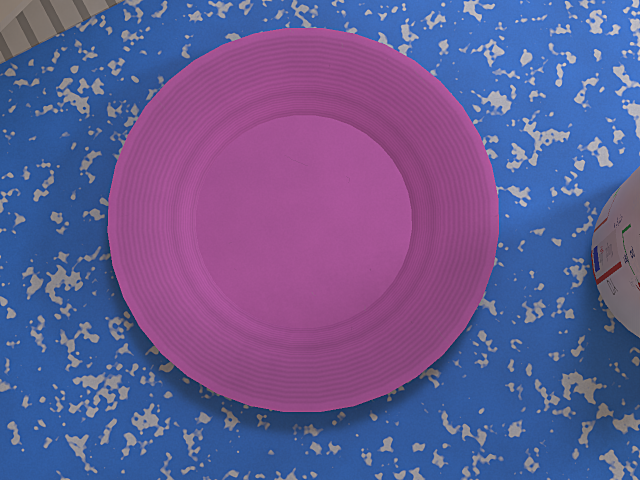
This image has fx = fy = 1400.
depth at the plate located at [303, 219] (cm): 58.3
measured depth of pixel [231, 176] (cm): 58.7
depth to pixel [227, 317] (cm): 57.4
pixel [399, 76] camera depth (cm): 58.4
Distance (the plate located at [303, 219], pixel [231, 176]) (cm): 3.5
